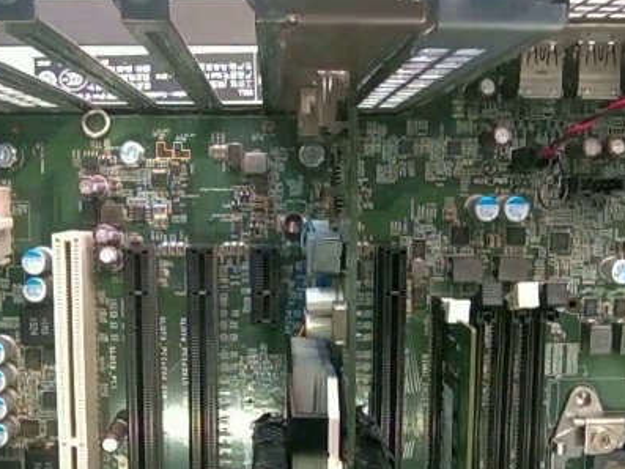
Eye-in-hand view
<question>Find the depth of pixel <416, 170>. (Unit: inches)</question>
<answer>8.1 inches</answer>
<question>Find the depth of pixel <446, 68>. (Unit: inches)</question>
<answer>5.0 inches</answer>
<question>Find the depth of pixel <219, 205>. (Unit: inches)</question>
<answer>8.0 inches</answer>
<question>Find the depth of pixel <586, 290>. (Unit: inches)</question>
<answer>8.3 inches</answer>
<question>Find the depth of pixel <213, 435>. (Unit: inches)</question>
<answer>8.1 inches</answer>
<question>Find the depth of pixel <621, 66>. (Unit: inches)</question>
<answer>7.6 inches</answer>
